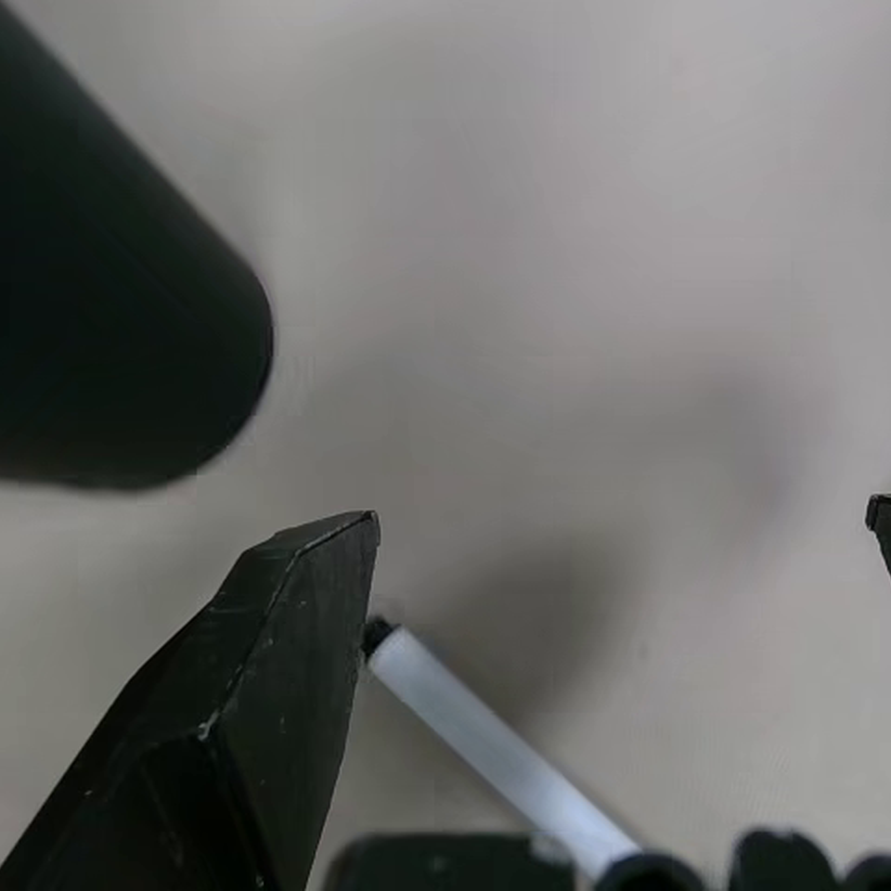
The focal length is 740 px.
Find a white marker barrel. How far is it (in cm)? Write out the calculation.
Position in the image: (489, 750)
Edges: (479, 774), (517, 734)
Apparent span = sqrt((517 - 479)^2 + (774 - 734)^2) = 55 px
Real span ≈ 1.0 cm
Distance from the camera = focal length * real span / apparent span = 740 * 1.0 / 55 = 13.5 cm
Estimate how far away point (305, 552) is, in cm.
7.8
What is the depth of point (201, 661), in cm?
6.2
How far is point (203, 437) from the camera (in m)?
0.149
